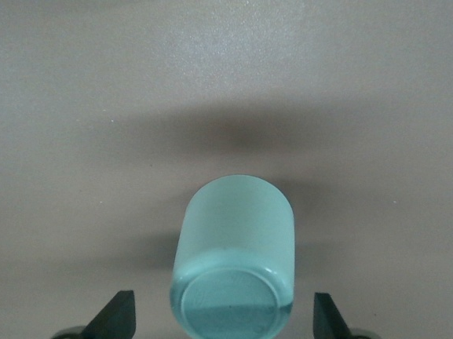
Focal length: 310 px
Q1. Estimate the sideways and vertical offset of the smooth mint green cup at (232, 286) from the gripper's line of sight.
[1] right by 0.2 inches; down by 0.9 inches
[2] right by 0.2 inches; up by 0.9 inches
A1. [2]

